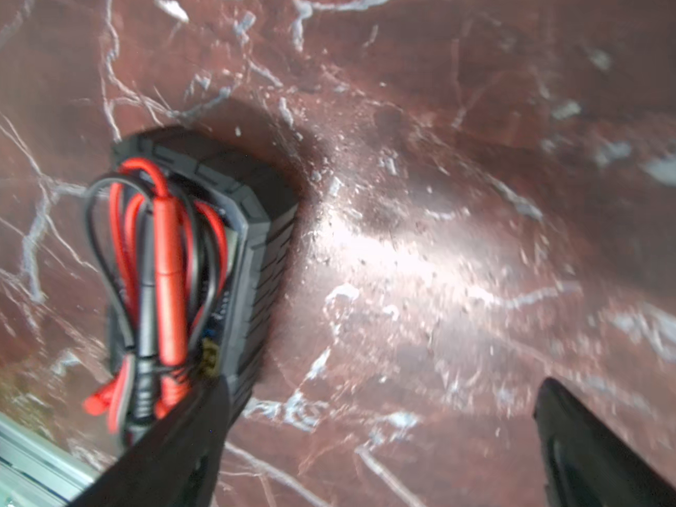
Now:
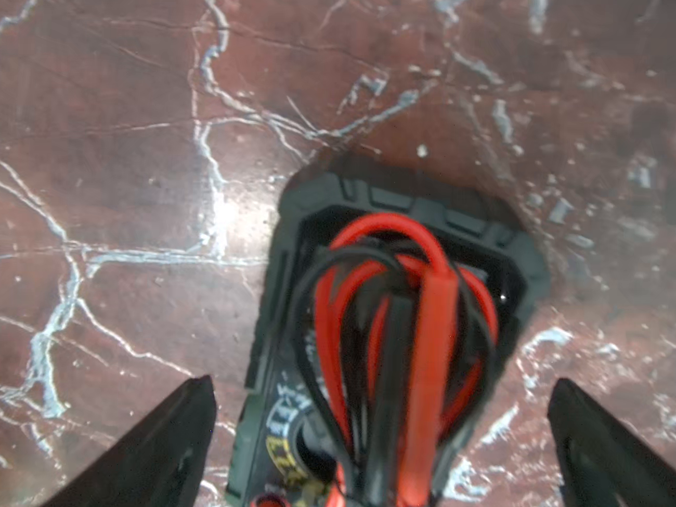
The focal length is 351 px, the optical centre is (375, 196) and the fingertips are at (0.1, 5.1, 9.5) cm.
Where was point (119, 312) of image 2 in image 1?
[69, 228]
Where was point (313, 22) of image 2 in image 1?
[164, 37]
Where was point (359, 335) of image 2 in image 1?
[136, 239]
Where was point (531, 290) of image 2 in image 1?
[252, 228]
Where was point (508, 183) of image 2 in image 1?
[297, 161]
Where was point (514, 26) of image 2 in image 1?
[284, 45]
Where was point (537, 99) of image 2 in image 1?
[307, 98]
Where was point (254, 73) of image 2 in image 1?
[134, 69]
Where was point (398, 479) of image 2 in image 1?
[158, 341]
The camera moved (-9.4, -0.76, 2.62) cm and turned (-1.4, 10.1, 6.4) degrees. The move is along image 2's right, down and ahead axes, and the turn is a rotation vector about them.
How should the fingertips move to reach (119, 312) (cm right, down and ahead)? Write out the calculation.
Same point in image 1: (69, 228)
Lens distortion: small
With the camera's turn undone = (69, 228) rotated by (1.4, -10.1, -6.4) degrees = (-53, 269)
Disparity in x = -53 - 119 = -172 px
Pixels from centre = -53 - 375 = -428 px
Depth = (focal length × move right - pixels from centre × move ahead) / disparity = (351 × (-9.4) - (-428) × 2.62) / (-172) = (-3299.4 - (-1121.36)) / (-172) = -2178.04 / (-172) = 12.7 cm
Right of the camera ≈ -9.3 cm
Down from the camera ≈ 3.9 cm
Offset = (right, down, depth) - fingertips = (-9.3, 3.9, 12.7) - (0.1, 5.1, 9.5) = (-9.4, -1.2, 3.2) cm
If I closed now, would that point be between the fingertips? no
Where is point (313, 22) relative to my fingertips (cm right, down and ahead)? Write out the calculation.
Same point in image 1: (164, 37)
Lens distortion: small
With the camera's turn undone = (164, 37) rotated by (1.4, -10.1, -6.4) degrees = (45, 35)
Disparity in x = 45 - 313 = -268 px
Pixels from centre = 45 - 375 = -330 px
Depth = (focal length × move right - pixels from centre × move ahead) / disparity = (351 × (-9.4) - (-330) × 2.62) / (-268) = (-3299.4 - (-864.6)) / (-268) = -2434.8 / (-268) = 9.1 cm
Right of the camera ≈ -1.6 cm
Down from the camera ≈ -4.2 cm
Offset = (right, down, depth) - fingertips = (-1.6, -4.2, 9.1) - (0.1, 5.1, 9.5) = (-1.7, -9.3, -0.4) cm
If I closed now, would that point be between the fingertips? no
